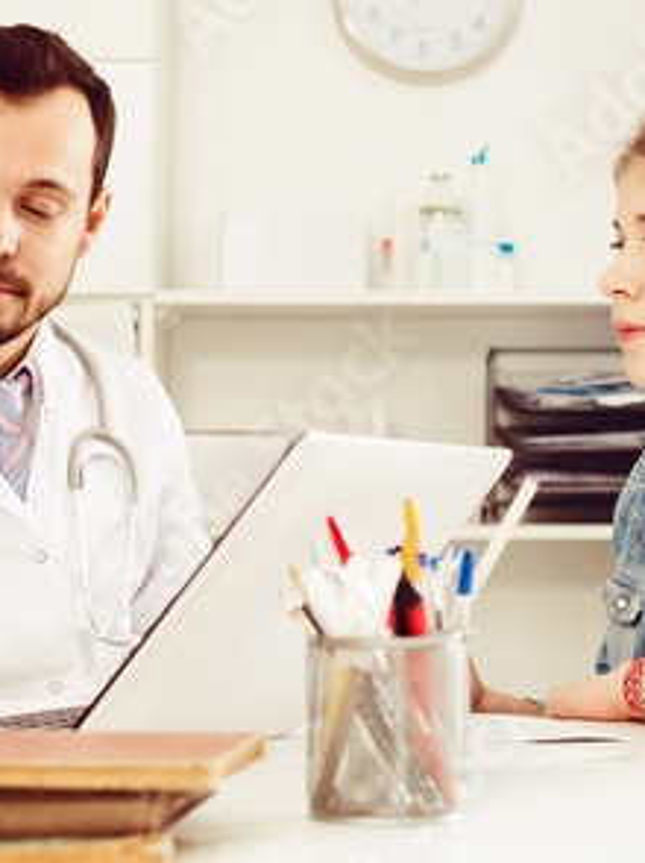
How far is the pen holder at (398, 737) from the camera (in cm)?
77.5
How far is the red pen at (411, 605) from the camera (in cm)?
80.6
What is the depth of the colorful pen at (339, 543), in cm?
85.0
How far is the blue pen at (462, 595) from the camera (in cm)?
82.9
